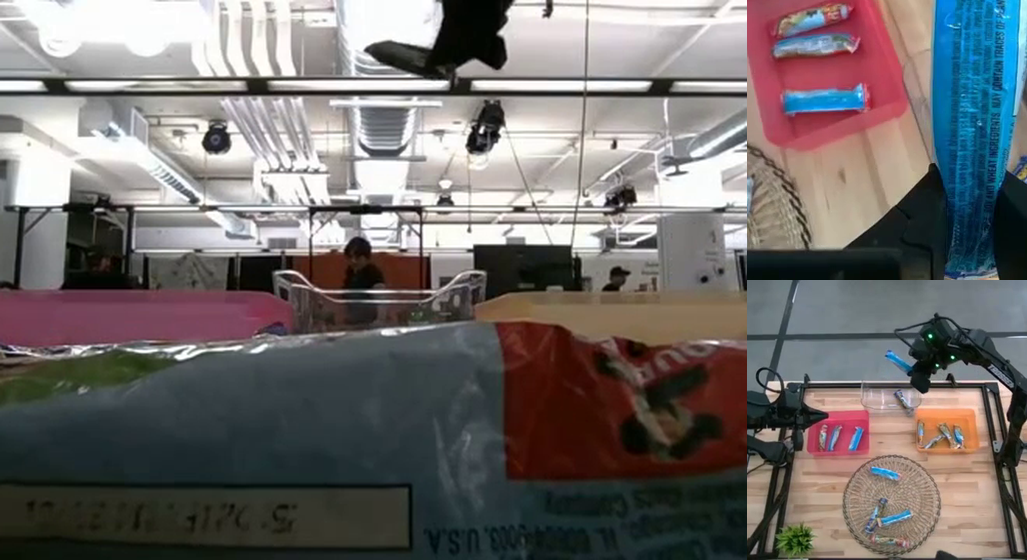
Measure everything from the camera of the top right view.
### From the camera, how far is the blue granola bar at (979, 76)?
In camera coordinates, the blue granola bar at (979, 76) has a depth of 76 mm.

### need distance the surface at (920, 204) to the blue granola bar at (979, 76)
The actual distance between the surface at (920, 204) and the blue granola bar at (979, 76) is close to 33 mm.

### Give the depth of the surface at (989, 172) relative to the camera.
The depth of the surface at (989, 172) is 81 mm.

### From where this photo was taken, how far away is the red tray at (825, 72)?
The camera sees the red tray at (825, 72) at a depth of 514 mm.

### Distance, the red tray at (825, 72) to the surface at (827, 215)?
The real-world distance between the red tray at (825, 72) and the surface at (827, 215) is approximately 208 mm.

### depth from camera for the surface at (921, 26)
The distance between the lens and the surface at (921, 26) is 513 mm.

### how far the surface at (989, 172) from the surface at (846, 86)
From the surface at (989, 172) to the surface at (846, 86) it is 438 mm.

### depth of the surface at (827, 215)
The estimated depth of the surface at (827, 215) from the camera is 454 mm.

